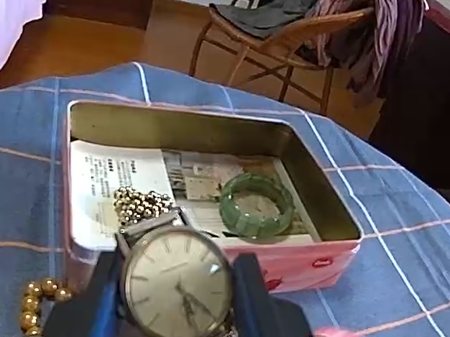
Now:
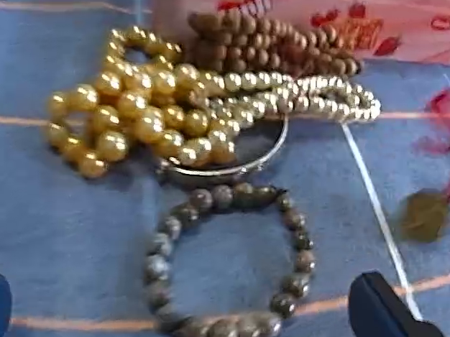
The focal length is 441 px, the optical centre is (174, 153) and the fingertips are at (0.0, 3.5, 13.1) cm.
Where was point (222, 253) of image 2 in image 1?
out of view
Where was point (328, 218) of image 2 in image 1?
out of view
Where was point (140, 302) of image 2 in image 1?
out of view
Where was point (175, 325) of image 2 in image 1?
out of view
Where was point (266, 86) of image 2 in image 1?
out of view
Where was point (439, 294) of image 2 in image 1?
out of view
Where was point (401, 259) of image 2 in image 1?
out of view
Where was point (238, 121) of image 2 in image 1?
out of view
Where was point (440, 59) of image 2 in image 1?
[320, 285]
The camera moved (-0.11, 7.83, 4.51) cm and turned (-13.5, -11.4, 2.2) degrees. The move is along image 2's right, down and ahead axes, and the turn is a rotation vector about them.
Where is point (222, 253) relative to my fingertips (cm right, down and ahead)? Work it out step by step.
Same point in image 1: out of view, so can't triangulate
Depth by eye ≈ 14.5 cm
Right of the camera = (x - centre x) * depth / focal length = (222 - 174) * 14.5 / 441 = 1.6 cm
Down from the camera = (y - centre y) * depth / focal length = (253 - 153) * 14.5 / 441 = 3.3 cm
Offset = (right, down, depth) - fingertips = (1.6, 3.3, 14.5) - (0.0, 3.5, 13.1) = (1.6, -0.2, 1.4) cm
Between the fingers? maybe
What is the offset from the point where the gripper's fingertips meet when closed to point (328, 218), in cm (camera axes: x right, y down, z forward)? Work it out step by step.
Same point in image 1: out of view, so can't triangulate
Depth by eye ≈ 15.8 cm
Right of the camera ≈ 5.8 cm
Down from the camera ≈ 2.4 cm
Offset = (right, down, depth) - fingertips = (5.8, 2.4, 15.8) - (0.0, 3.5, 13.1) = (5.8, -1.1, 2.7) cm
Between the fingers? no
